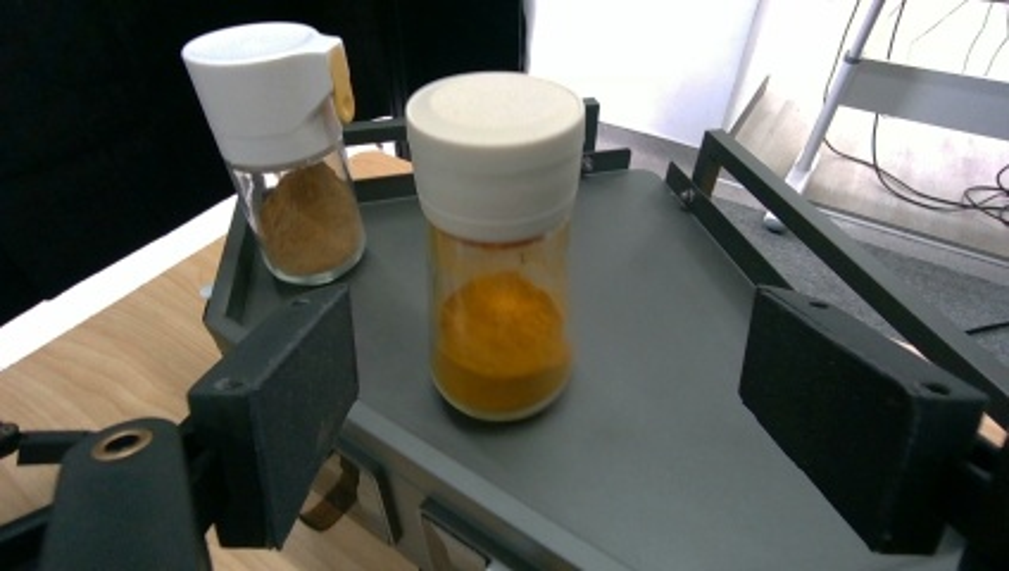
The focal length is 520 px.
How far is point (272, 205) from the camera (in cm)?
25.5
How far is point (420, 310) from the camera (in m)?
0.285
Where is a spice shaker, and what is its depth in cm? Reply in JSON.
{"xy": [496, 124], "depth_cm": 14.9}
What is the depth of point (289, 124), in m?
0.229
